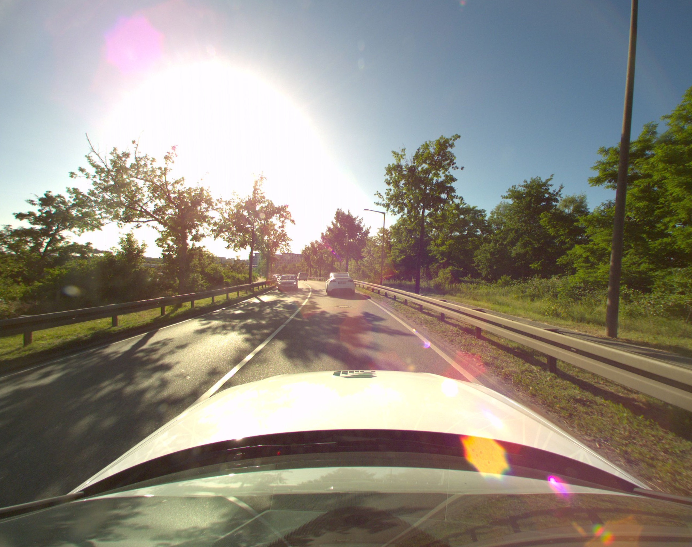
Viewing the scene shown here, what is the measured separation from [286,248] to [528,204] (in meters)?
28.4

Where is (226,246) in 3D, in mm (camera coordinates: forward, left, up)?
(22090, 10588, 2126)

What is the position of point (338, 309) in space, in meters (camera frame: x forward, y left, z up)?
(11.02, 0.54, -1.56)

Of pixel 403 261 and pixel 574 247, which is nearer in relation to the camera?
pixel 574 247

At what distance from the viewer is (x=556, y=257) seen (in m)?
19.9

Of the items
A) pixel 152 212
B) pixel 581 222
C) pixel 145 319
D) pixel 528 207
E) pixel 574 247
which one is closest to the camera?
pixel 145 319

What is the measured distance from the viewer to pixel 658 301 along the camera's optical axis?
8.83 meters

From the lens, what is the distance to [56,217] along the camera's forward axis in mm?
14706

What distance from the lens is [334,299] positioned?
15.0m

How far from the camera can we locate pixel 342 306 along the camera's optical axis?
12.0 m

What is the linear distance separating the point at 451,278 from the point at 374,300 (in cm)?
1557

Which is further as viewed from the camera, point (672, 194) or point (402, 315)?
point (672, 194)

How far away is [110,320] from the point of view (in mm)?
7923

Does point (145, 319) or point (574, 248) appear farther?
point (574, 248)

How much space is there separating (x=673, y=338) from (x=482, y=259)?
20.4 metres

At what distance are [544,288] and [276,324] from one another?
15549 mm

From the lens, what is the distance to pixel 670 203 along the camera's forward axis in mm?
11215

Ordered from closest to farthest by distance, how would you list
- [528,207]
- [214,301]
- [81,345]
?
[81,345] < [214,301] < [528,207]

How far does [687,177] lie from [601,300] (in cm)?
585

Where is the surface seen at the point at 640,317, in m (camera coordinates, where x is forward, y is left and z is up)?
(8.30, -9.30, -1.46)

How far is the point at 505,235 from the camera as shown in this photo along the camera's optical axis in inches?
936

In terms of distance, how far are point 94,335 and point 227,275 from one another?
2460cm

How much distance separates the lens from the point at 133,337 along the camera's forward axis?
646 centimetres
